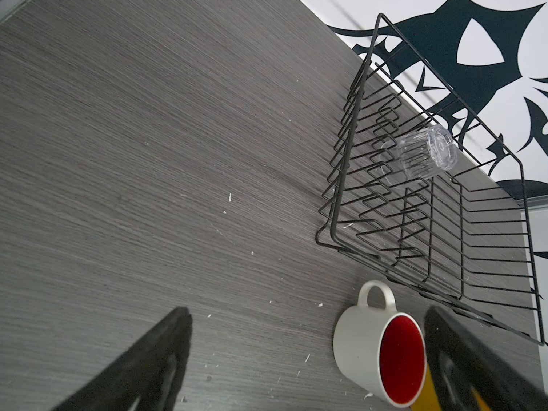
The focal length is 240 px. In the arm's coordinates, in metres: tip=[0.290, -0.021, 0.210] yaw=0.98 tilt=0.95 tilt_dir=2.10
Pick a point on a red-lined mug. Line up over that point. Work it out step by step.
Red-lined mug: at (377, 339)
Spot straight below the gripper: (202, 295)
Offset right in the picture ≈ 0.170 m
Offset up in the picture ≈ -0.042 m
Picture right, in the arm's axes = (cos(yaw), sin(yaw)) = (cos(0.98), sin(0.98)) = (0.557, 0.830)
Picture up, in the arm's axes = (-sin(yaw), cos(yaw)) = (-0.830, 0.557)
Move = offset right × picture right + offset up × picture up = 0.170 × (0.557, 0.830) + (-0.042) × (-0.830, 0.557) = (0.130, 0.118) m
Goal = tip + move = (0.290, -0.021) + (0.130, 0.118) = (0.420, 0.097) m
Length of the move = √(0.130² + 0.118²) = 0.176 m
Lined up to begin with (within 0.02 m)? 0.176 ≥ 0.02, so no
